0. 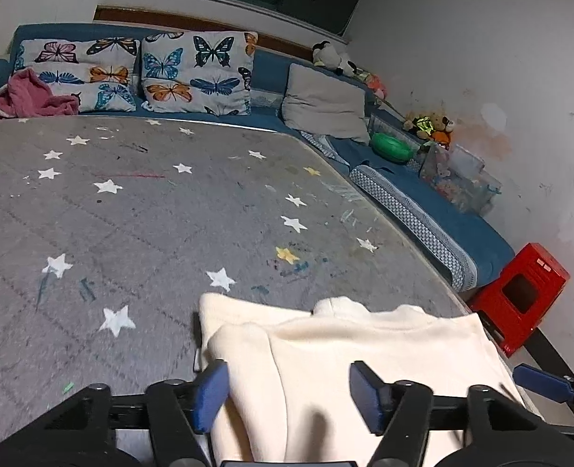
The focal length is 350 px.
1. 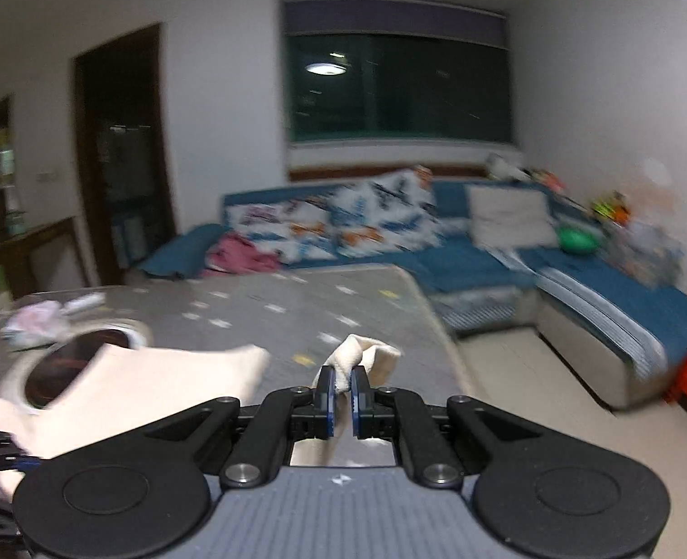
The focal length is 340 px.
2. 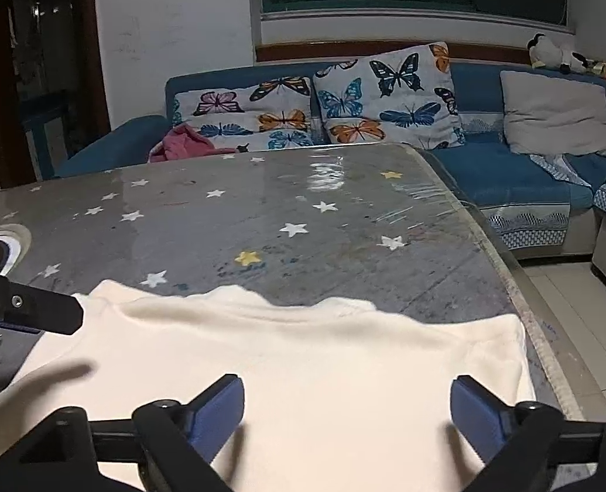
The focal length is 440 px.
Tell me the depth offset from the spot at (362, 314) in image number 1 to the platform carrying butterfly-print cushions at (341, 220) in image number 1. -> ~142.2cm
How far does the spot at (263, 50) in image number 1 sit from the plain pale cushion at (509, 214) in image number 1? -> ~190.6cm
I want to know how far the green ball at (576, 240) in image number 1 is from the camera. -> ~161.0cm
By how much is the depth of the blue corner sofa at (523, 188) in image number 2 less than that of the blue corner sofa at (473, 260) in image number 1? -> 33.2cm
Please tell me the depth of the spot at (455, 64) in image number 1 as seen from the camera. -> ~246.3cm
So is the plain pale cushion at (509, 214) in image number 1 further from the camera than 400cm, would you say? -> no
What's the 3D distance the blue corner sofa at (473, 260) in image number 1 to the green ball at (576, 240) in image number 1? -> ~68.9cm
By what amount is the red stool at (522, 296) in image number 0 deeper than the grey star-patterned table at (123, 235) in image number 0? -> ~112.8cm
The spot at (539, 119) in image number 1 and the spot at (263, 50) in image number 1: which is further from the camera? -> the spot at (539, 119) in image number 1
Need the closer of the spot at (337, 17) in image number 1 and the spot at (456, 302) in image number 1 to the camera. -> the spot at (456, 302) in image number 1
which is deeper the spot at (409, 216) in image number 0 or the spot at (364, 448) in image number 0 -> the spot at (409, 216) in image number 0
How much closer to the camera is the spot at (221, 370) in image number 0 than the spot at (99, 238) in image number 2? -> 29.9cm
